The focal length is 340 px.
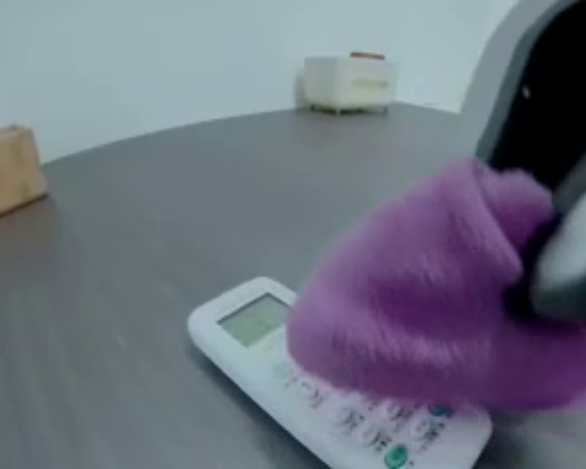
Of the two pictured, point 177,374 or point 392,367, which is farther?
point 177,374

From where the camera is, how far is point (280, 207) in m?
0.315

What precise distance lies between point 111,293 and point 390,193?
259mm

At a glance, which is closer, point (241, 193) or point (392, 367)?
point (392, 367)

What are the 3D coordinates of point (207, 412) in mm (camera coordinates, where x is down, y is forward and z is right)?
(70, 129, -37)

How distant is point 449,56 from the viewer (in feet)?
4.043

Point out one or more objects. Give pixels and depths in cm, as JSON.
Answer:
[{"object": "remote control", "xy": [326, 401], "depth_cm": 10.5}, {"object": "purple cloth", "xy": [440, 298], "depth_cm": 7.4}]

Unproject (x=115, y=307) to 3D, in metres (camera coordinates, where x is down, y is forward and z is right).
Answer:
(0.039, 0.199, -0.106)

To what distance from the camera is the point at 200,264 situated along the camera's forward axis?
0.768 ft

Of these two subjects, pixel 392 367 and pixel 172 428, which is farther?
pixel 172 428

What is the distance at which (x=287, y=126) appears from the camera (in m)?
0.676

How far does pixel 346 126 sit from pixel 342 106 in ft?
0.535

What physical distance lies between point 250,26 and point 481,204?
0.848 m

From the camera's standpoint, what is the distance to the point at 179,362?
0.511ft

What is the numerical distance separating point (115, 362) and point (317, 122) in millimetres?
636

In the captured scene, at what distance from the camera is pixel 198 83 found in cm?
74.4

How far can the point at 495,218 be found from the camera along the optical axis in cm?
7.2

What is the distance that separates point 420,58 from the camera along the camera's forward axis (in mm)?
1139
